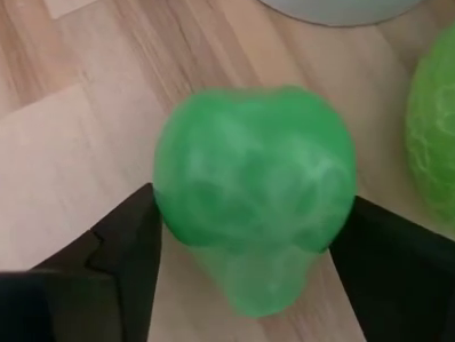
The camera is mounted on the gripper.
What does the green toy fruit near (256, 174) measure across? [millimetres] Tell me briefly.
The width of the green toy fruit near (256, 174) is 46mm.
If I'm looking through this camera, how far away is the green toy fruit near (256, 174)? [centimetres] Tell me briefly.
The green toy fruit near (256, 174) has a depth from the camera of 7.7cm.
